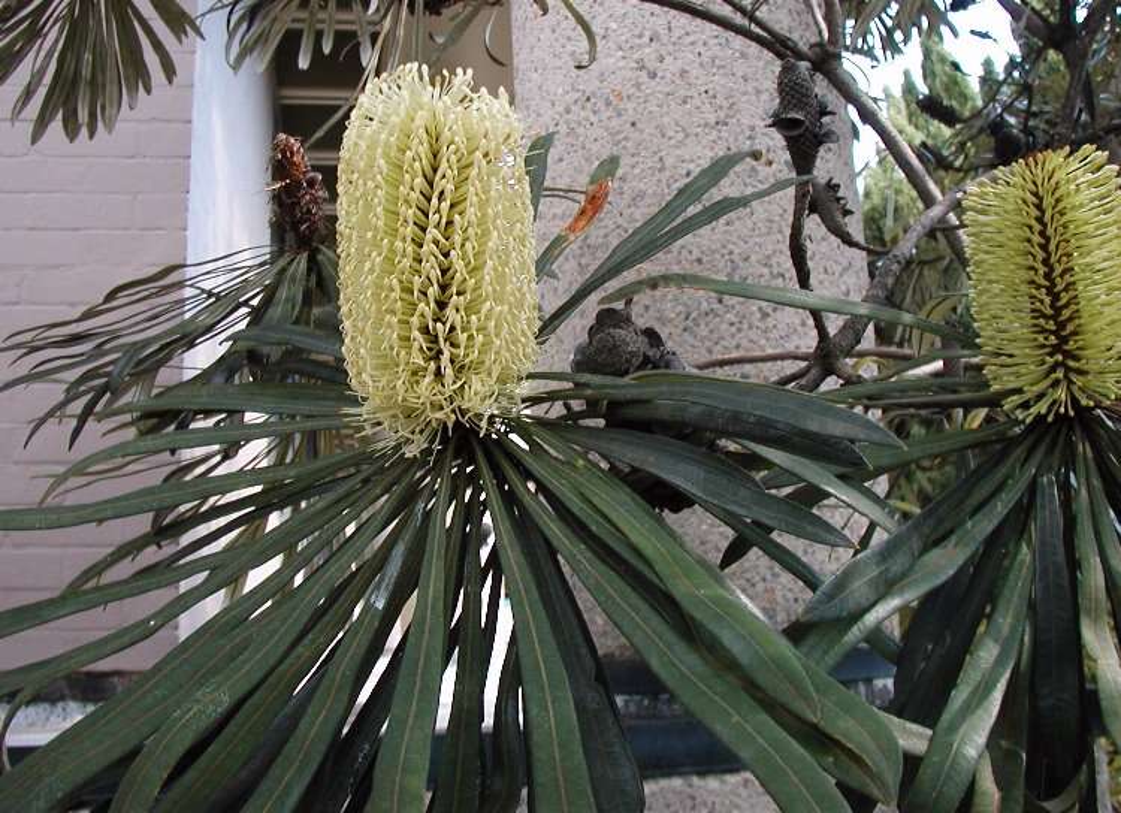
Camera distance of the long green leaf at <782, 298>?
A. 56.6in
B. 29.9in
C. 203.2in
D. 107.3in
B
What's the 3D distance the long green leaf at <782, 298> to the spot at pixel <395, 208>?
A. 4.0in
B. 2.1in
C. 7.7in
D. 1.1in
C
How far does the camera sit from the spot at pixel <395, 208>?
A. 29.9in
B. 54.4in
A
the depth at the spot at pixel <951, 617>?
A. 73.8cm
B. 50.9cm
A
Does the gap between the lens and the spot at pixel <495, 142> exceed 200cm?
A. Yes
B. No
B
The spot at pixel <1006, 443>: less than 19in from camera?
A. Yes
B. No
B
